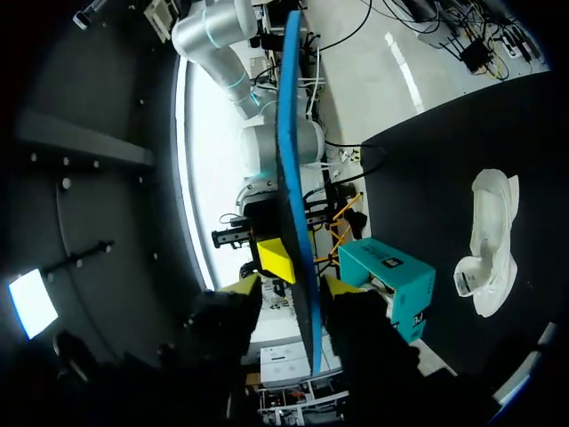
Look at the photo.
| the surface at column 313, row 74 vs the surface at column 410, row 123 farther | The surface at column 313, row 74. |
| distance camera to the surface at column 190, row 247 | 2.77 m. |
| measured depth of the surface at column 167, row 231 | 2.79 m. |
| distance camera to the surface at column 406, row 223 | 0.51 m. |
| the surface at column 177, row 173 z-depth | 2.63 m. |
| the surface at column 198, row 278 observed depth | 2.85 m. |
